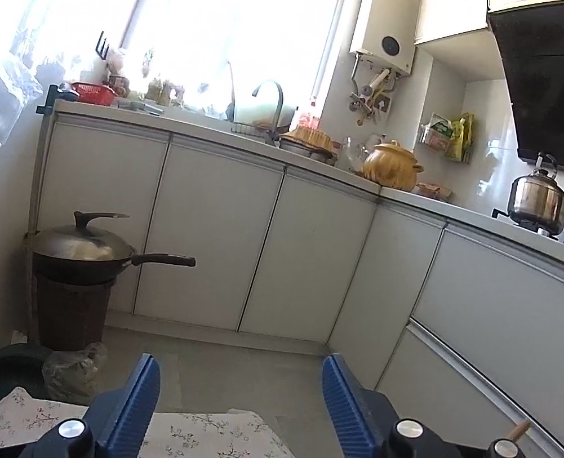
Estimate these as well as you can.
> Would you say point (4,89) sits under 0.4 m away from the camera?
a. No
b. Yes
b.
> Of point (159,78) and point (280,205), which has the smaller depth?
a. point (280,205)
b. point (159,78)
a.
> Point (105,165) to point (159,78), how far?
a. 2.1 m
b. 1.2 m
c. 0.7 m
c.
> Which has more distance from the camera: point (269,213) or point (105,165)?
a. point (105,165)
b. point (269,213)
b.
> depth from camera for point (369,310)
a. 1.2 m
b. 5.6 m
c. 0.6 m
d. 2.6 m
a.
